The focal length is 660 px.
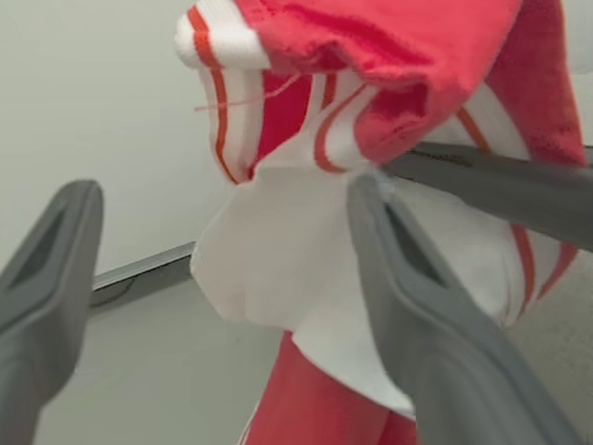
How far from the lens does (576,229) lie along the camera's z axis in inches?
6.59

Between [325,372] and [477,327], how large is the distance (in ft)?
0.409

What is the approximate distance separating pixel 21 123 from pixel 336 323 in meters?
0.579

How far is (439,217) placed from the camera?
194 mm

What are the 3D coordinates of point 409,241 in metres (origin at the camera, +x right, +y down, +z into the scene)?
(0.015, 0.002, 0.087)

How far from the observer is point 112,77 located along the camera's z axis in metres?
0.697

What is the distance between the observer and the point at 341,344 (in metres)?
0.180

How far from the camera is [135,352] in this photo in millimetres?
803

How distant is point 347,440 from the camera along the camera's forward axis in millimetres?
201

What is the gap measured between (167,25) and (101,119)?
12.9cm

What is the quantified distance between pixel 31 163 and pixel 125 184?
122 millimetres

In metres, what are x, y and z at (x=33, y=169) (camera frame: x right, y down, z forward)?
(-0.287, -0.057, 0.693)

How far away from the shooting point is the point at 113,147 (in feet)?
2.435

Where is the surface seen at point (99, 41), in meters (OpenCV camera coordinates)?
(-0.209, -0.193, 0.666)

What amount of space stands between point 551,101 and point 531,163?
0.018m

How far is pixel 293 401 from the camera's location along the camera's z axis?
7.96 inches

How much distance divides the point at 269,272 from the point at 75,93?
572mm

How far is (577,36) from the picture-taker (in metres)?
1.206
